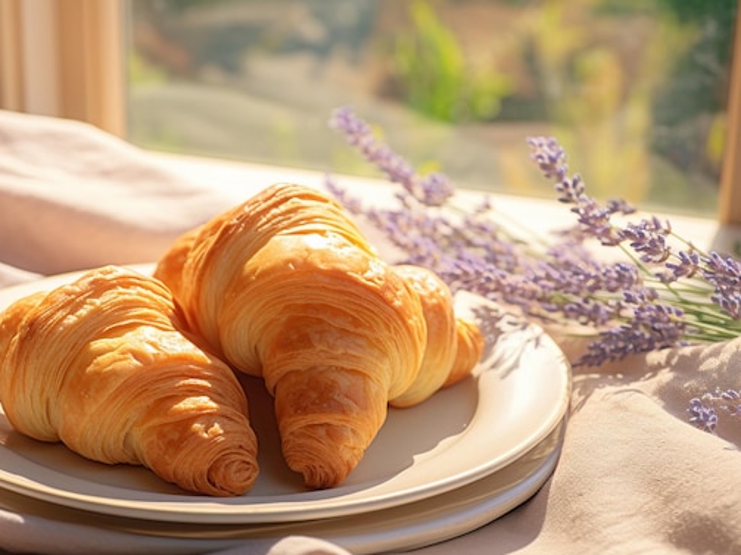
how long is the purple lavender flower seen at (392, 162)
2.7 inches
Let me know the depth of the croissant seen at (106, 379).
27.7 inches
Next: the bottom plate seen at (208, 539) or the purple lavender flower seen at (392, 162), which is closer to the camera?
The bottom plate
